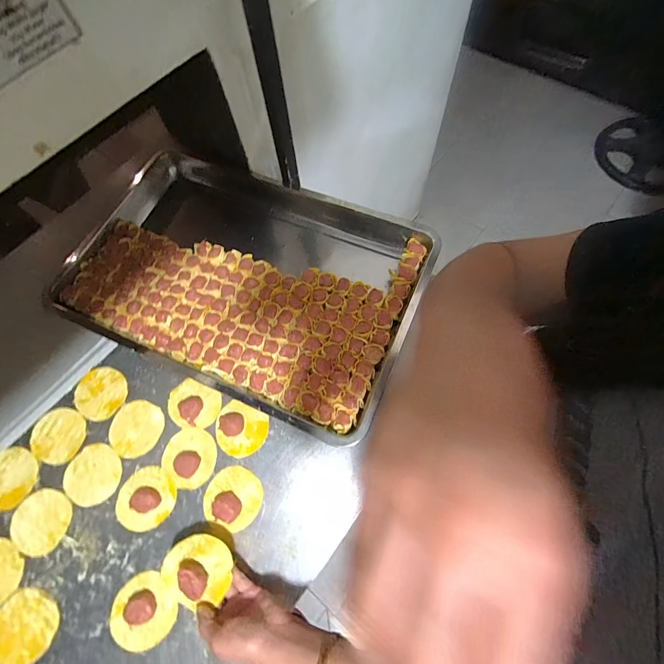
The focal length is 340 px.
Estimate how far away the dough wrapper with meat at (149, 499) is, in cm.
49.8
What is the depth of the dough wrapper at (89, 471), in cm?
52.0
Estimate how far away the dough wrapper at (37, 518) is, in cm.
49.8
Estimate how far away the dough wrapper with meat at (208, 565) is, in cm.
41.8
